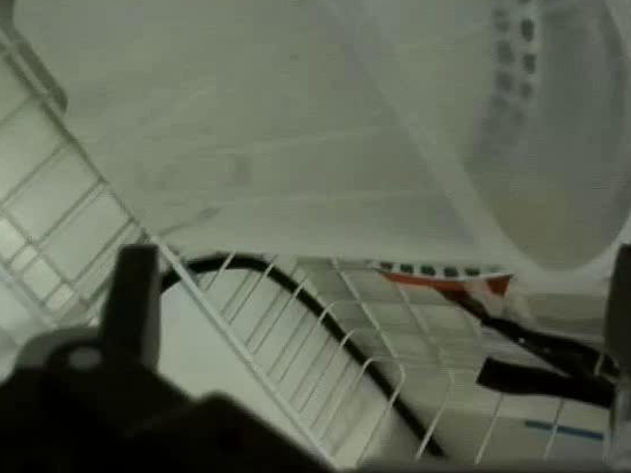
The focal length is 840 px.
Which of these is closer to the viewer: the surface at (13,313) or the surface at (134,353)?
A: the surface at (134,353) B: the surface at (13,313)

A

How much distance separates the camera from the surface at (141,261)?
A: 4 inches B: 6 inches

B

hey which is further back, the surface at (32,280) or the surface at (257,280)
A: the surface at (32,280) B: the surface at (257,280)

B

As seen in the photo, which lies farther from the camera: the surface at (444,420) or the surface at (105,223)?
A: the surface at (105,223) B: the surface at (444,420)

B

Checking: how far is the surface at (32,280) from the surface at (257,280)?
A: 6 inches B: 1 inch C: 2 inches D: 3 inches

A

